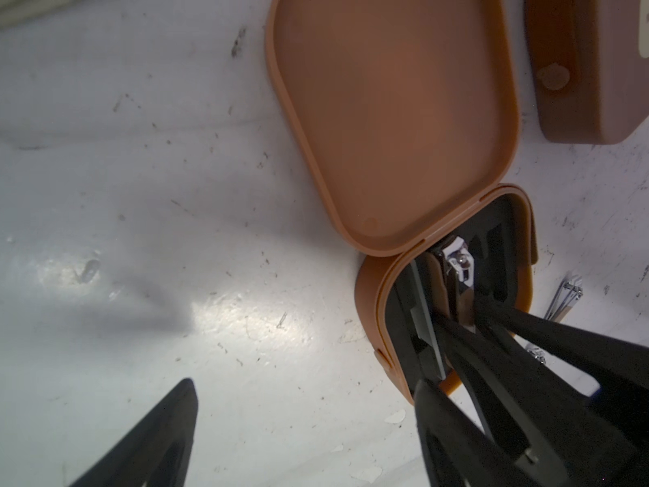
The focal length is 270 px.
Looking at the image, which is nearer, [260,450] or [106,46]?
[106,46]

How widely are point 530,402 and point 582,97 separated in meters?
0.141

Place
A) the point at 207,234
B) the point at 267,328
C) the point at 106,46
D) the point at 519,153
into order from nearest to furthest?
1. the point at 106,46
2. the point at 207,234
3. the point at 267,328
4. the point at 519,153

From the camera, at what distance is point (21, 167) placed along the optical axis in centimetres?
7.5

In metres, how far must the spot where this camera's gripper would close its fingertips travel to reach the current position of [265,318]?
0.041

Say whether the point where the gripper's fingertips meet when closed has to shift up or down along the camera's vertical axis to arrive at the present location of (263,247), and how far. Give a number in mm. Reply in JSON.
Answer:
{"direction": "up", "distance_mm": 48}

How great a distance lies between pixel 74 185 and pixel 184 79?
0.154 ft

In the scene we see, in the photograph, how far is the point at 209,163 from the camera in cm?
9.7

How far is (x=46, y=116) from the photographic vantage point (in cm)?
7.4

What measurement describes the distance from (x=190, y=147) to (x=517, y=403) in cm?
14.8

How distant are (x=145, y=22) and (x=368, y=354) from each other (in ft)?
0.554

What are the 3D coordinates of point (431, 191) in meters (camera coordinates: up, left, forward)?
(0.023, -0.050, 0.133)

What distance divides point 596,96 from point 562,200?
0.276ft

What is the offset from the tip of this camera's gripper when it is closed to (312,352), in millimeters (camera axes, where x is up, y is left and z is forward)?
(-4, 2, 48)

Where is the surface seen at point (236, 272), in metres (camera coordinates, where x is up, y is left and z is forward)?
(-0.011, 0.037, 0.113)

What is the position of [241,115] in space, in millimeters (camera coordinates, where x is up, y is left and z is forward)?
(43, 30, 97)

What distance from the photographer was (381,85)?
112 millimetres

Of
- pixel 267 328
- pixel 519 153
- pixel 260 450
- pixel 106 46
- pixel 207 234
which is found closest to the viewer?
pixel 106 46

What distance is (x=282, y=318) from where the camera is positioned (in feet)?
0.427

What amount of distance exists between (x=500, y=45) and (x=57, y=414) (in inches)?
9.33

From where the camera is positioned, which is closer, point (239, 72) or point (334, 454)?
point (239, 72)

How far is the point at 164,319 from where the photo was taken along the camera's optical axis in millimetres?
106

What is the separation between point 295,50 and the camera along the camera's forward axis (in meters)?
0.096

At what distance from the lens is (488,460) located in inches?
2.54

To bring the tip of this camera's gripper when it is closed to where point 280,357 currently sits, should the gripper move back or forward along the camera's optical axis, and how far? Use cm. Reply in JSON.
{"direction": "forward", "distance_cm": 4.0}

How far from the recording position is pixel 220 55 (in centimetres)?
8.9

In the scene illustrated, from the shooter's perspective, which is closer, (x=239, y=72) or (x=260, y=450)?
(x=239, y=72)
